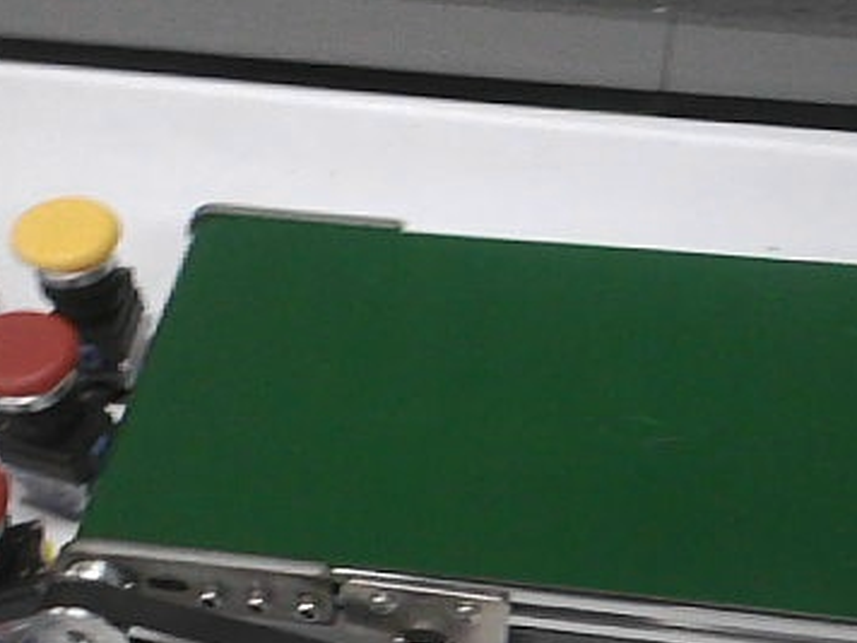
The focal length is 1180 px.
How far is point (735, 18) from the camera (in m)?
0.548
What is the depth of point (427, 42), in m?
0.581
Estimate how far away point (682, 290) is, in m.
0.411
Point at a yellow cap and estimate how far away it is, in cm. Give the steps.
Location: (68, 232)
Edges: (13, 236), (119, 236)
Size in pixels = 119 − 13 = 106 px
Physical size ≈ 3.7 cm
Distance = focal length × physical size ÷ size in pixels = 1180 × 3.7 ÷ 106 = 41.2 cm
